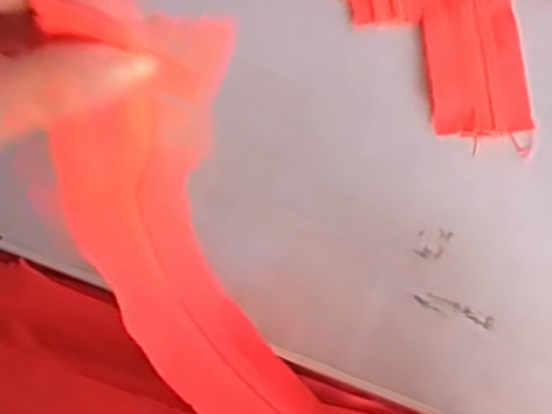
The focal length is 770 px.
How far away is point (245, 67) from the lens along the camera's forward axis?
540mm

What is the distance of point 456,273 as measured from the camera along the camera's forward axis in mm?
469

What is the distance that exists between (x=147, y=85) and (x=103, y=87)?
0.60 inches

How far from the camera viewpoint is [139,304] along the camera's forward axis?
434 millimetres

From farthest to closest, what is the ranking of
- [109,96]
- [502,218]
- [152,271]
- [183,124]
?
[502,218] > [152,271] > [183,124] > [109,96]

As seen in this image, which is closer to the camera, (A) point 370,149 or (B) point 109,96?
(B) point 109,96

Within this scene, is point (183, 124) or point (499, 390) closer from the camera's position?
point (183, 124)

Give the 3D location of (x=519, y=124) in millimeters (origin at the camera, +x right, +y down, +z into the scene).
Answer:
(159, -54, 494)

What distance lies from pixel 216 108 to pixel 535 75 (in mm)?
213

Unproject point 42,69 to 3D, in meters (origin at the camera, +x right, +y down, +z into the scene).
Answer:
(-0.069, -0.041, 0.249)

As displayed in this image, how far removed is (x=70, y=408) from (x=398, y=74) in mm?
302

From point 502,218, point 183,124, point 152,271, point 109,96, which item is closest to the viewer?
point 109,96

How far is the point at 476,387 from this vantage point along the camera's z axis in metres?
0.442

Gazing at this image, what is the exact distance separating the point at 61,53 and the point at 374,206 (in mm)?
275

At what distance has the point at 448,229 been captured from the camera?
1.569 ft

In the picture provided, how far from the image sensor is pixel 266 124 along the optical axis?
52.0 centimetres

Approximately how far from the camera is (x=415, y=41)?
525 millimetres

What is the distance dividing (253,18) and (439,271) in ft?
0.733

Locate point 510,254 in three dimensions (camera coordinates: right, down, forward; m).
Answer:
(0.147, 0.029, 0.470)

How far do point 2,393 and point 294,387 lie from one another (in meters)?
0.201

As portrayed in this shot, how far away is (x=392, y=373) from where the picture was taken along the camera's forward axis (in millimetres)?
455

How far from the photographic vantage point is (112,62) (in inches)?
9.97
